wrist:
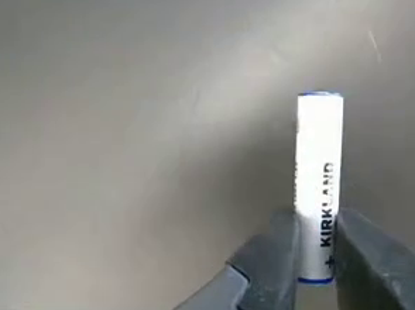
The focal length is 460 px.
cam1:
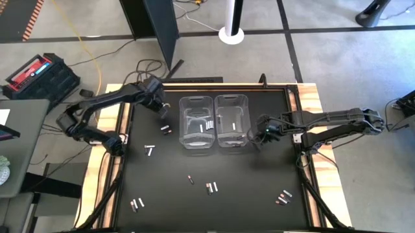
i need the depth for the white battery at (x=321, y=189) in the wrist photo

9.8 cm

